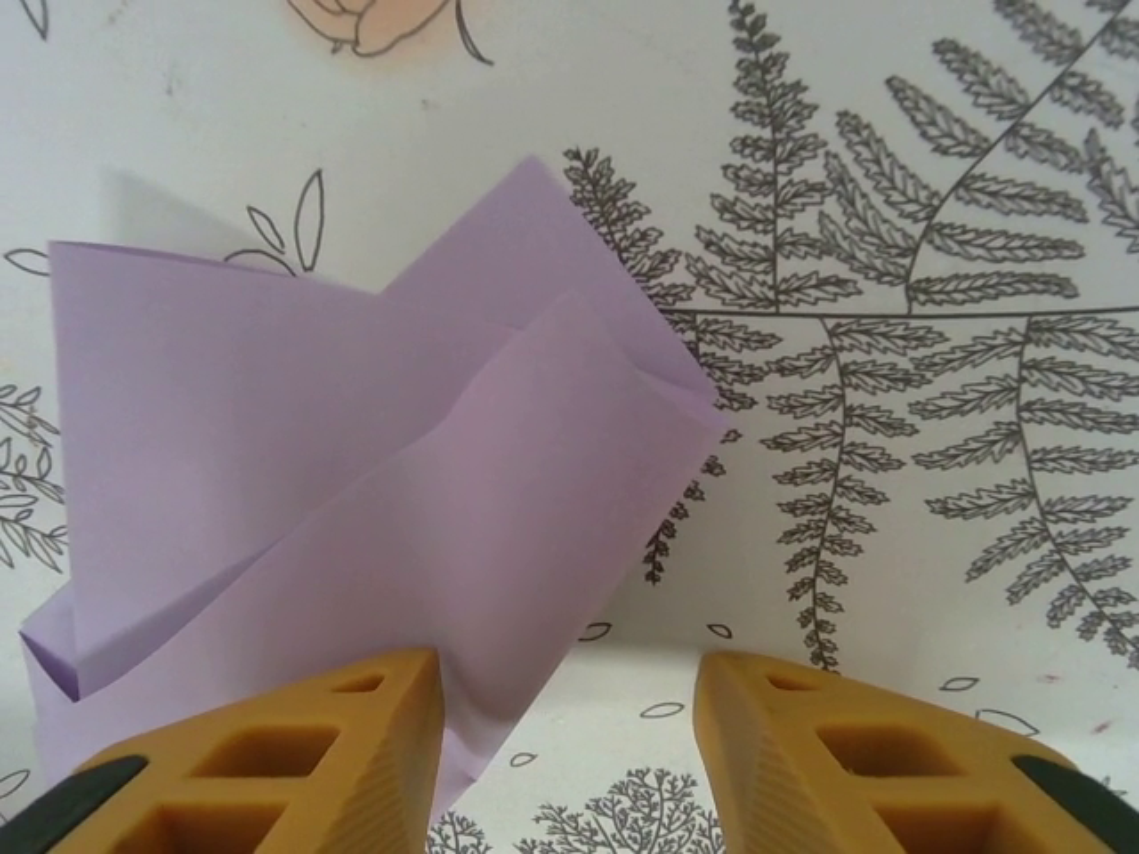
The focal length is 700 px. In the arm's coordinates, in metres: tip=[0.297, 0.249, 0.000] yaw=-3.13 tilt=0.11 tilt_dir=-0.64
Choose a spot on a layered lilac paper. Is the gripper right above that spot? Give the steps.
Layered lilac paper: at (326, 475)
Going straight down, the gripper lands at: (575, 681)
Offset right in the image ≈ -0.028 m
Offset up in the image ≈ 0.032 m
Image right, in the arm's axes = (cos(yaw), sin(yaw)) = (cos(-3.13), sin(-3.13)) = (-1.000, -0.012)
Image up, in the arm's axes = (-sin(yaw), cos(yaw)) = (0.012, -1.000)
Move = offset right × image right + offset up × image up = -0.028 × (-1.000, -0.012) + 0.032 × (0.012, -1.000) = (0.028, -0.032) m
New position = tip + move = (0.297, 0.249) + (0.028, -0.032) = (0.325, 0.217) m
Distance to move = √(0.028² + (-0.032)²) = 0.043 m
Lined up (within 0.02 m)? 0.043 ≥ 0.02, so no
